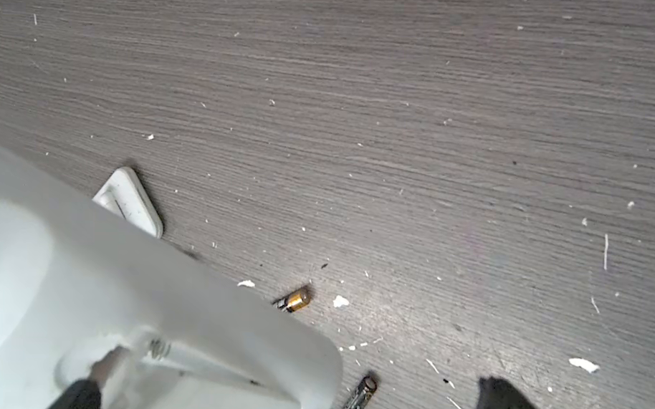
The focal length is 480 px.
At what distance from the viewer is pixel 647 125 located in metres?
0.237

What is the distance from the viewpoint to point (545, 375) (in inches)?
11.09

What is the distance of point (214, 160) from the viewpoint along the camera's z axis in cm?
35.5

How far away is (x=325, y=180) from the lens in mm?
317

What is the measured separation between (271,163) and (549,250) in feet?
0.575

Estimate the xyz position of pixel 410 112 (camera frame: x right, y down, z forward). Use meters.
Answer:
(0.048, -0.052, 0.284)

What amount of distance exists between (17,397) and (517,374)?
253 mm

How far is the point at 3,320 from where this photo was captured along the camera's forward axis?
9.5 centimetres

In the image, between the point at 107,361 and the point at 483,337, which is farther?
the point at 483,337

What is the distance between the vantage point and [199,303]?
120mm

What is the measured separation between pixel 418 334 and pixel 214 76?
0.214m

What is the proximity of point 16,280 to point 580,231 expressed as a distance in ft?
0.826

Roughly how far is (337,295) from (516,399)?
0.799 ft

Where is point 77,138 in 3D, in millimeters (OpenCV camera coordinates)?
(-228, -57, 419)

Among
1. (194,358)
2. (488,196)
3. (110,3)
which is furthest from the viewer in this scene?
(110,3)

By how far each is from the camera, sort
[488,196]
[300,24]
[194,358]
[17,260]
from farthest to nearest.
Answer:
1. [300,24]
2. [488,196]
3. [194,358]
4. [17,260]

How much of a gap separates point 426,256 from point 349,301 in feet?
0.198

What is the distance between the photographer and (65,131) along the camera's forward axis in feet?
1.395

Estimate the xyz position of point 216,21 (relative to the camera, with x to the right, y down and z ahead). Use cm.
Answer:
(-8.2, -12.5, 33.1)

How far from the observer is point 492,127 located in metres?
0.267

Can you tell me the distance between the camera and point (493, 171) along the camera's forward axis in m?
0.272

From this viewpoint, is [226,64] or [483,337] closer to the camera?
[483,337]

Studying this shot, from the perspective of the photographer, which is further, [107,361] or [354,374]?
[354,374]
